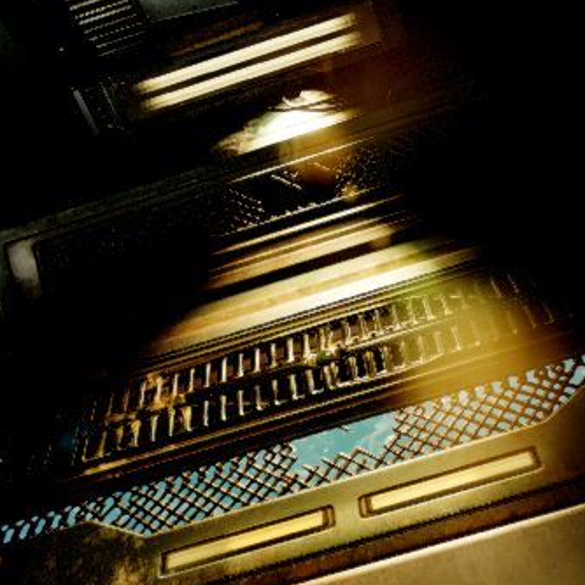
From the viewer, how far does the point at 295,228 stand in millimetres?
3097

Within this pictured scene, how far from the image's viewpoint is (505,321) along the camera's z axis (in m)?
2.38

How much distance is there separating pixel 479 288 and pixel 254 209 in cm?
132

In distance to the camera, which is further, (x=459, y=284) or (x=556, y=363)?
(x=459, y=284)

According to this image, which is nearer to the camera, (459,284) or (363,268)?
(459,284)

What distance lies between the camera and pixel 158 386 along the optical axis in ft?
9.28

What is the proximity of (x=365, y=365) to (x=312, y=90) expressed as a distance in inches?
67.4

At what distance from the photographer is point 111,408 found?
113 inches

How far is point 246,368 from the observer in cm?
274

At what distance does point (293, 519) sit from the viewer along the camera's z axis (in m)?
2.17

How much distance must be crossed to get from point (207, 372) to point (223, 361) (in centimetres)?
8

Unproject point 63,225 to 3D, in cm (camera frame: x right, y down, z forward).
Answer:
(-128, -41, 335)

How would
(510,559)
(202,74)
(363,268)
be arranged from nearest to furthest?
(510,559)
(363,268)
(202,74)

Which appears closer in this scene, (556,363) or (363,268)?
(556,363)

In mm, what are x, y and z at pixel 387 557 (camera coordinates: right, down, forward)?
(336, 874, 2010)

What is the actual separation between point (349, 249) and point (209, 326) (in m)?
0.82

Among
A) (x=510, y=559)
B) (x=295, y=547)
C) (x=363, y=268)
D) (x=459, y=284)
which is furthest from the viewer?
(x=363, y=268)

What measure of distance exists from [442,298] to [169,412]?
1.33m

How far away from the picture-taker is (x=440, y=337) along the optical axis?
7.95 feet

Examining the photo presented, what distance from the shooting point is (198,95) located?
3556 mm

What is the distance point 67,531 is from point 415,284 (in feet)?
5.72

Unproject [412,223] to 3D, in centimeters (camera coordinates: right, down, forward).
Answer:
(65, -38, 293)

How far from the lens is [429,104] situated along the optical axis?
289cm
